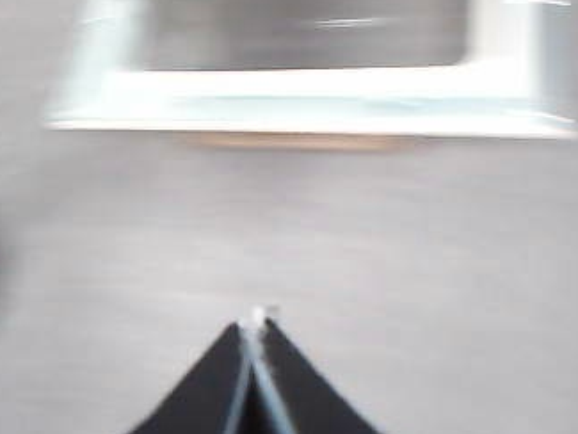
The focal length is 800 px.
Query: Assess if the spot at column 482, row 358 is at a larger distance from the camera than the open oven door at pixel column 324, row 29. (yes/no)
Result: no
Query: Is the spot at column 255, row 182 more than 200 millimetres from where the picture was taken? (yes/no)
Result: yes
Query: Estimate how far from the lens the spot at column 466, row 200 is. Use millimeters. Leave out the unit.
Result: 452
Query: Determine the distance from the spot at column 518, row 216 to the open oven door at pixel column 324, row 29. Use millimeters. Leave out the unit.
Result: 182
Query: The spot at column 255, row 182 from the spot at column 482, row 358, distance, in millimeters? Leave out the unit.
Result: 169
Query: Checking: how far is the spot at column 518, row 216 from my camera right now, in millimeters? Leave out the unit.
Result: 441
